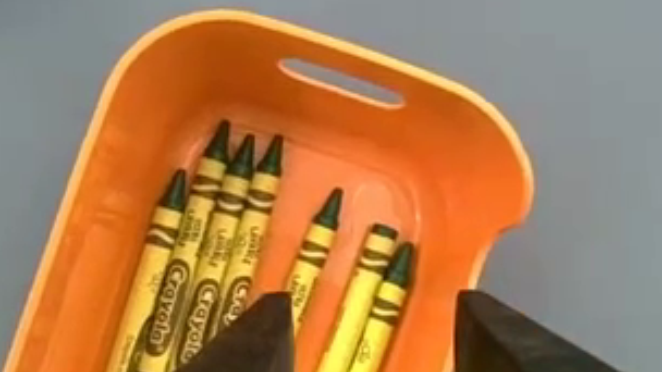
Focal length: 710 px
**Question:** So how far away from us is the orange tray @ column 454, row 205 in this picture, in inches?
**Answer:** around 8 inches

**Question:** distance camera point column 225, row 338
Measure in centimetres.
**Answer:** around 9 centimetres

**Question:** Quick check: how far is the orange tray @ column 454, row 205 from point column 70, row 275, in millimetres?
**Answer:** around 107 millimetres

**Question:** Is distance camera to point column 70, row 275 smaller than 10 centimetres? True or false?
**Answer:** false

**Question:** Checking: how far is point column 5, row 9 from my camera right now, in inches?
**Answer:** around 9 inches

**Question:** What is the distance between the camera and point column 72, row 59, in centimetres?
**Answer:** around 22 centimetres

